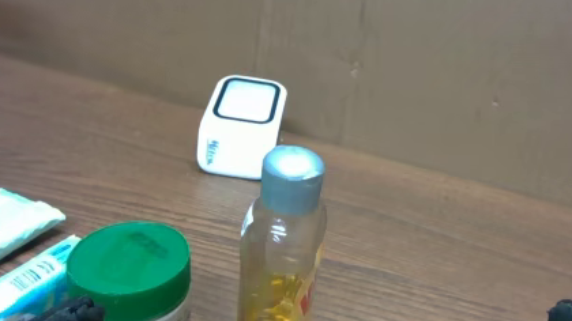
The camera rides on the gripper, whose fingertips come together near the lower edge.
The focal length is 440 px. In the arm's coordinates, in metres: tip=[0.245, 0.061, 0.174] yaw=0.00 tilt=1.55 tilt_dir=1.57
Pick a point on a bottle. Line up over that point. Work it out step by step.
Bottle: pixel (286, 219)
Going straight down, the gripper lands: below the picture
Error right in the picture ~ -0.016 m
Error up in the picture ~ 0.112 m
Picture right, in the arm's axes = (cos(yaw), sin(yaw)) = (cos(0.00), sin(0.00)) = (1.000, 0.000)
Picture up, in the arm's axes = (-sin(yaw), cos(yaw)) = (0.000, 1.000)
Move = error right * picture right + error up * picture up = -0.016 * (1.000, 0.000) + 0.112 * (0.000, 1.000) = (-0.016, 0.112) m
Target = tip + move = (0.245, 0.061) + (-0.016, 0.112) = (0.229, 0.173) m
Length of the move = sqrt((-0.016)**2 + 0.112**2) = 0.113 m
Lined up before the move (within 0.02 m)? 0.113 >= 0.02, so no
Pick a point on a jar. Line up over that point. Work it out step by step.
Jar: pixel (128, 264)
Going straight down, the gripper lands: below the picture
Error right in the picture ~ -0.101 m
Error up in the picture ~ 0.125 m
Picture right, in the arm's axes = (cos(yaw), sin(yaw)) = (cos(0.00), sin(0.00)) = (1.000, 0.000)
Picture up, in the arm's axes = (-sin(yaw), cos(yaw)) = (0.000, 1.000)
Move = error right * picture right + error up * picture up = -0.101 * (1.000, 0.000) + 0.125 * (0.000, 1.000) = (-0.101, 0.125) m
Target = tip + move = (0.245, 0.061) + (-0.101, 0.125) = (0.144, 0.186) m
Length of the move = sqrt((-0.101)**2 + 0.125**2) = 0.161 m
Lined up before the move (within 0.02 m)? 0.161 >= 0.02, so no
